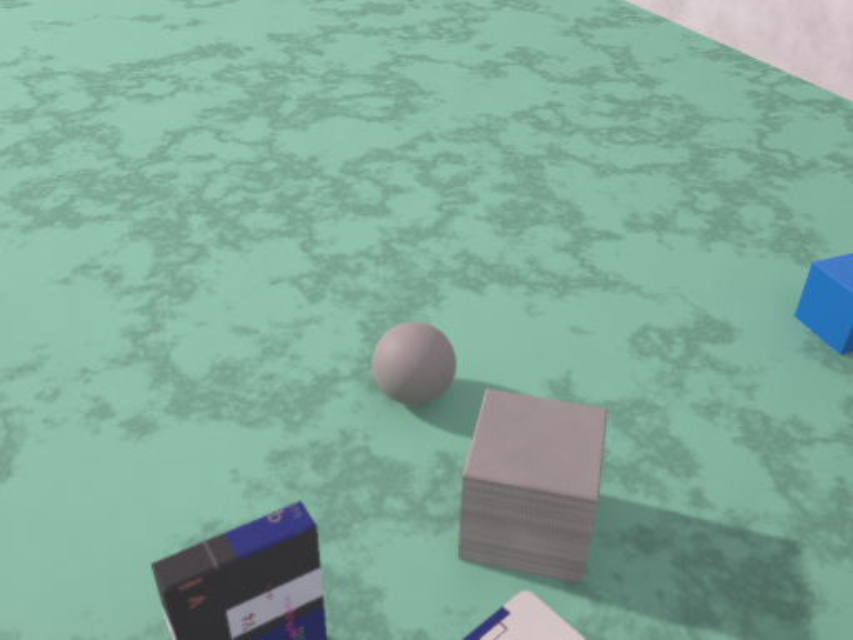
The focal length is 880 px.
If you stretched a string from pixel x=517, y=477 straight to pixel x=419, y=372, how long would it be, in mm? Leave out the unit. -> 83
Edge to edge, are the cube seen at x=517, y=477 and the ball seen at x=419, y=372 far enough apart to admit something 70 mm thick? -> no
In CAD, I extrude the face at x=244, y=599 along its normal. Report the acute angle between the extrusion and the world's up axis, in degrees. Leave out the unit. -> 90
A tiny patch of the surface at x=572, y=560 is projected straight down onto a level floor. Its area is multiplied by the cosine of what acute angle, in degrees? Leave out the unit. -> 90
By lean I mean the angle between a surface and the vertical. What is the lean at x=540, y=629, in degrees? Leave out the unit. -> 90
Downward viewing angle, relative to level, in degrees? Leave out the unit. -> 37
